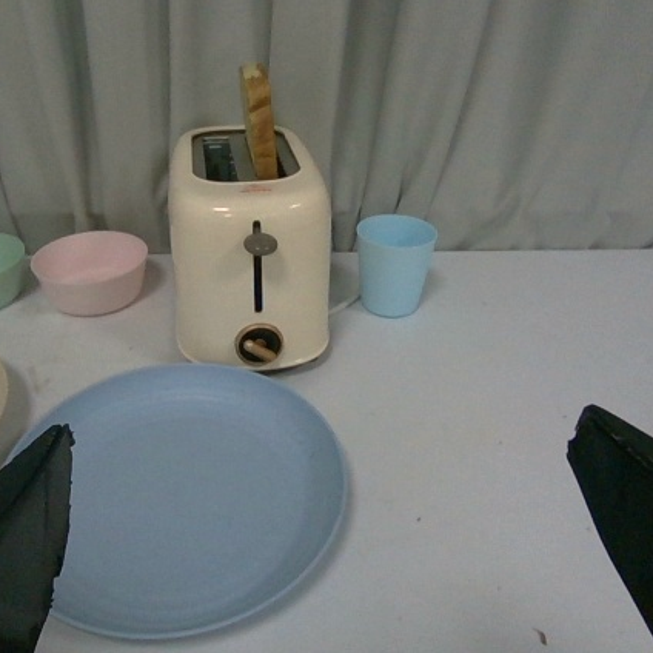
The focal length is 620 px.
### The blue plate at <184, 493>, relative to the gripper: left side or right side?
Left.

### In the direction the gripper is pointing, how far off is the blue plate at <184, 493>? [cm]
21.7 centimeters.

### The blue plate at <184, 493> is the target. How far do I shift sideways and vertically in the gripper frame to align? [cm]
5.2 centimeters left, 26.0 centimeters down.

